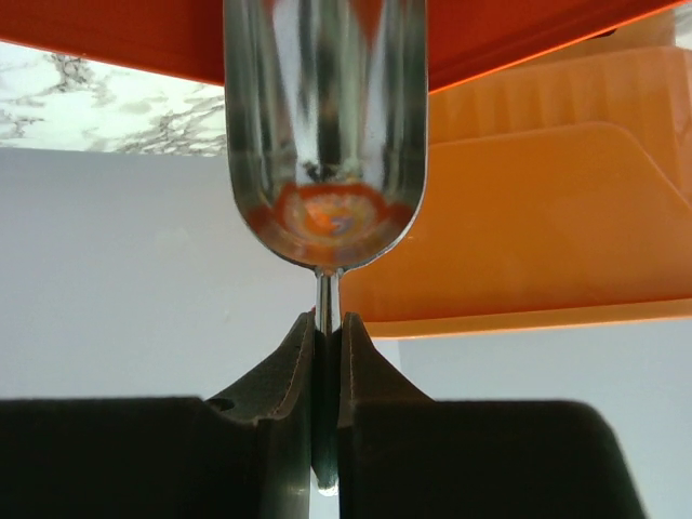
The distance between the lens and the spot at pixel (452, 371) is 676 millimetres.
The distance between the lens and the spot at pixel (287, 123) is 112 millimetres.
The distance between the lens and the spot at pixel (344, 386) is 81 millimetres.
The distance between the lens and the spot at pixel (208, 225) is 531 millimetres.
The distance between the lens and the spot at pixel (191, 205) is 519 millimetres.
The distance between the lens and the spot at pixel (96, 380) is 446 millimetres.
